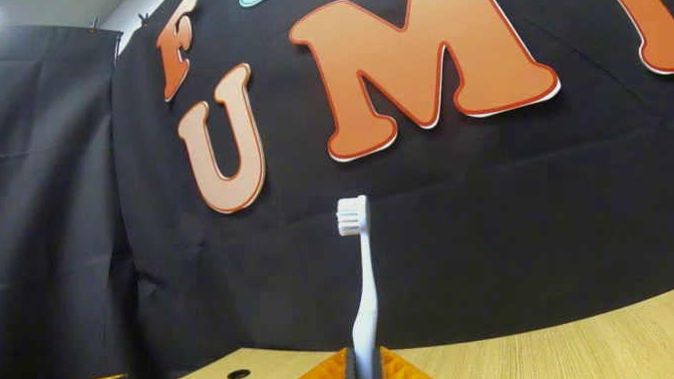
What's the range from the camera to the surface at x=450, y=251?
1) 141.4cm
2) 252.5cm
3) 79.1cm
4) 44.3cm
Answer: 4)
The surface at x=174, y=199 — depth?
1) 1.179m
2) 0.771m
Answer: 2)
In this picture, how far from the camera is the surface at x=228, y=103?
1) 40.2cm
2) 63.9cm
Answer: 2)
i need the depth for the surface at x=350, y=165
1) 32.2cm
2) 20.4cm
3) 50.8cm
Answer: 3)
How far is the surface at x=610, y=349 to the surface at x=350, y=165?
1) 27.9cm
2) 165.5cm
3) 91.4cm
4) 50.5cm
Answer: 4)
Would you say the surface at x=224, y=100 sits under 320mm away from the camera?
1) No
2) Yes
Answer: 1)
